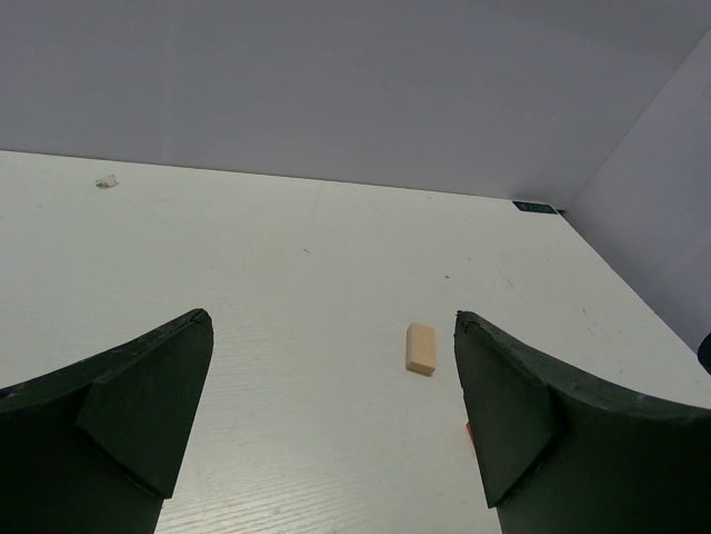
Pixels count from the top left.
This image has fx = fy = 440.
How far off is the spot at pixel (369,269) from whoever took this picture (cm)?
58.6
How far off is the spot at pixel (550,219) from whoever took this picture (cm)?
87.5
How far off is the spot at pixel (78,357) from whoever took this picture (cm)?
37.9
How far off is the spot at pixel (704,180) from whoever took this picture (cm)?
72.5
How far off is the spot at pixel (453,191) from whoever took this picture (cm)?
82.2
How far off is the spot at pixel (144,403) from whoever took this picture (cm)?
9.9
